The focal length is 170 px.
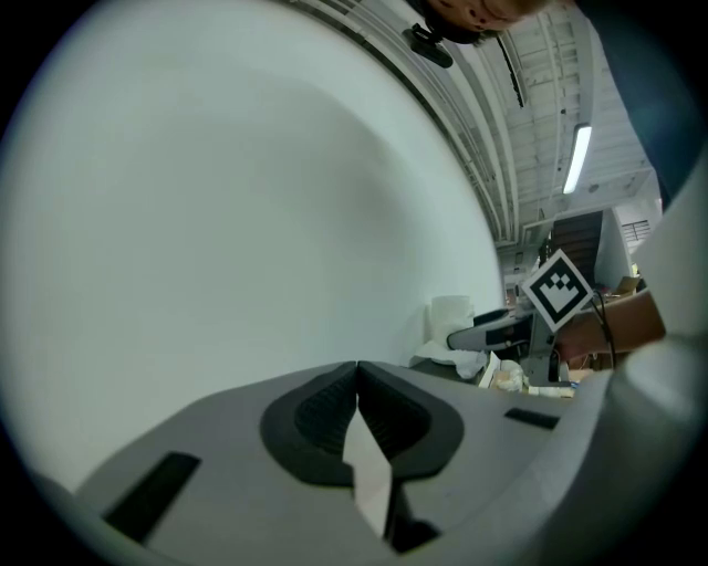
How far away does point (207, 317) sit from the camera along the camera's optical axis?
0.09m

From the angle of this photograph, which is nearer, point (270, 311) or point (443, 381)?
point (443, 381)

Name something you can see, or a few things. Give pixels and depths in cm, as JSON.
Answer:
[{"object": "roll", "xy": [451, 320], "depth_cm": 22.0}]

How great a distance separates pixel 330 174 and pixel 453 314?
25.0 cm

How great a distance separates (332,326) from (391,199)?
0.706ft

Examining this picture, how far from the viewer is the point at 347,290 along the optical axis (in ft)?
0.55

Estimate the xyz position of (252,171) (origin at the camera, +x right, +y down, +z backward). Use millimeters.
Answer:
(-87, -95, -115)

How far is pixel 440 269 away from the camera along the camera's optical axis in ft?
1.12

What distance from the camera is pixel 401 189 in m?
0.28

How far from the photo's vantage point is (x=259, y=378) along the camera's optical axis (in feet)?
0.33

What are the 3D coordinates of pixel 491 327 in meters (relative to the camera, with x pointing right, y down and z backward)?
(0.163, 0.055, -0.162)

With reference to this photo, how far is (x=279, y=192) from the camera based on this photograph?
131 millimetres

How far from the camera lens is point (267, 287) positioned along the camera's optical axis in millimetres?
116

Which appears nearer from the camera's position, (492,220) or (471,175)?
(471,175)

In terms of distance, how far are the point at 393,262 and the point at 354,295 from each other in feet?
0.28

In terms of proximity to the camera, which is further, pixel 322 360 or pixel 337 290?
pixel 337 290

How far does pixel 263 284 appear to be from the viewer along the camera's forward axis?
11.5cm

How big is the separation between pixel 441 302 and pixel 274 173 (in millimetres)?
266
